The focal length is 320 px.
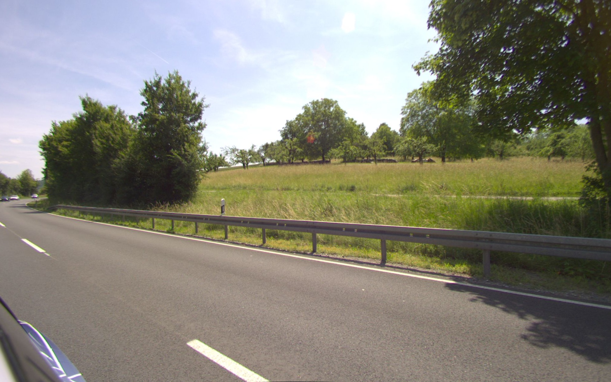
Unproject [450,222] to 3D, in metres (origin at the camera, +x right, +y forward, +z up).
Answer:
(4.56, 9.66, -0.97)

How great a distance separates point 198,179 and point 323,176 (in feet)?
39.9

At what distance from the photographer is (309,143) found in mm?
53563

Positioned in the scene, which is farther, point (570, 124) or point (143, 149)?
point (143, 149)

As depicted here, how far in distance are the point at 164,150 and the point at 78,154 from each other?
63.9 ft

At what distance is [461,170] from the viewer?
22.8 metres

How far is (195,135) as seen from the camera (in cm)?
2421

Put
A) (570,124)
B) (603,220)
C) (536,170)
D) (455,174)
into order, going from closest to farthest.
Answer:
(603,220) < (570,124) < (536,170) < (455,174)

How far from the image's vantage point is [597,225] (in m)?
7.32

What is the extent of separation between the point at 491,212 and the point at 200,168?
67.0 feet

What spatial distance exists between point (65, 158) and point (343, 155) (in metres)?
39.3

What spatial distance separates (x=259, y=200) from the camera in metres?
17.0

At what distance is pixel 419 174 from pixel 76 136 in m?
36.4

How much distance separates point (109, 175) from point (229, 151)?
45.0 meters

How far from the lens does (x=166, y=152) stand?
24046 mm

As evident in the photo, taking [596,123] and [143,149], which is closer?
[596,123]

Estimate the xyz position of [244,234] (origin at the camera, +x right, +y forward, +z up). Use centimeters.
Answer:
(-225, 1265, -173)

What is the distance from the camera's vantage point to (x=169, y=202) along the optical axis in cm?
2449

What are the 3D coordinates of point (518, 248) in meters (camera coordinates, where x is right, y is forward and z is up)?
(3.59, 5.23, -0.94)

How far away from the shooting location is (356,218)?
1193 cm

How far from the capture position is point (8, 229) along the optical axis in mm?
16096

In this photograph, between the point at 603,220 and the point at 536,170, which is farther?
the point at 536,170

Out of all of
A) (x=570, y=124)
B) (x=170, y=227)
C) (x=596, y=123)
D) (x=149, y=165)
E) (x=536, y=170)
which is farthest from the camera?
(x=149, y=165)
